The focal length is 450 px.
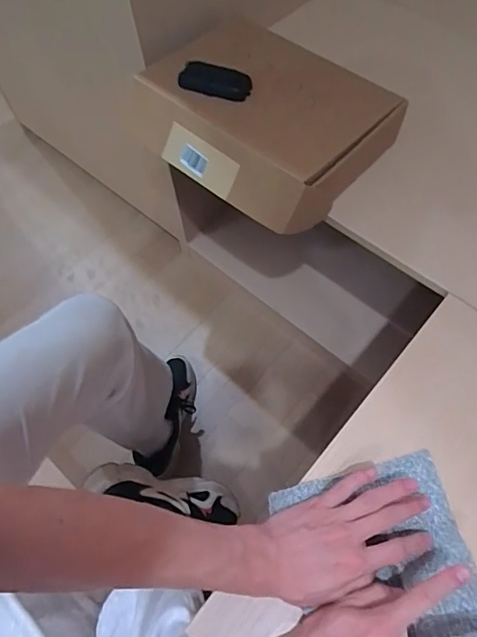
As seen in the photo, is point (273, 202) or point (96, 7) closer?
point (273, 202)

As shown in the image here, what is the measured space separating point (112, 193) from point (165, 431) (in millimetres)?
768

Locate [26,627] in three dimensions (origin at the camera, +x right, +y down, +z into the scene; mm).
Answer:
(-213, 310, 471)

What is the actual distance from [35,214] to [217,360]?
2.454 ft

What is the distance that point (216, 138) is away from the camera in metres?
0.665

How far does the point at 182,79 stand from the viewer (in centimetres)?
70.4

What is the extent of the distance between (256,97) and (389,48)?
0.630m

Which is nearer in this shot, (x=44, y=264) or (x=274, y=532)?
(x=274, y=532)

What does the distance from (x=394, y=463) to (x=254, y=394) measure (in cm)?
59.8

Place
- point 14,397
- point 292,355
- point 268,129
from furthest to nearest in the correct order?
point 292,355, point 268,129, point 14,397

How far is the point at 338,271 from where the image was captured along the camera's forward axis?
46.54 inches

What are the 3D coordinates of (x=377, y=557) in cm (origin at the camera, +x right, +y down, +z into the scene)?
(13.1, 22.5, 42.7)

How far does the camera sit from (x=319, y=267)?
1.206 metres

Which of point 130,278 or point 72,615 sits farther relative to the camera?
point 130,278

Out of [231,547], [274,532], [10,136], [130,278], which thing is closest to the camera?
[231,547]

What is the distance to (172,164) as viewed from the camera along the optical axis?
0.715 m

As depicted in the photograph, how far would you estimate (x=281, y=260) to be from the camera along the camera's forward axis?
4.064 ft

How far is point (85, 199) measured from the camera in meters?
1.379

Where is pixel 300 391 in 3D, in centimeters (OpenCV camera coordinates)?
(15.0, 17.6, 109.3)

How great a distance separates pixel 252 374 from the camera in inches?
43.54

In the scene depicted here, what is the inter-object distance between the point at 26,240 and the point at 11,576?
1236 millimetres

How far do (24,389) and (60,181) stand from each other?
3.514 ft

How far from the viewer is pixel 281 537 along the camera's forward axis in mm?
442
